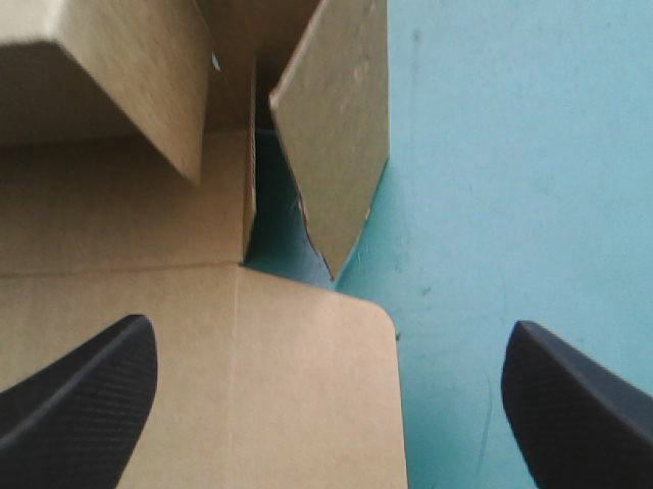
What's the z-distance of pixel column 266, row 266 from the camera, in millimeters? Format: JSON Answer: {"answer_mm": 320}
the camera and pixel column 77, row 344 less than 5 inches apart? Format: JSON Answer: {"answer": false}
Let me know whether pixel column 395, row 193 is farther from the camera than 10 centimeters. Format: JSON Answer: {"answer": true}
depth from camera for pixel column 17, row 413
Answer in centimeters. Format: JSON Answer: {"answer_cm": 8}
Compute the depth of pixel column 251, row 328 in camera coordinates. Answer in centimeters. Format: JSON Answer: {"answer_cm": 31}
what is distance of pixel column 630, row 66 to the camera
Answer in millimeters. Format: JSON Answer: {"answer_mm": 339}
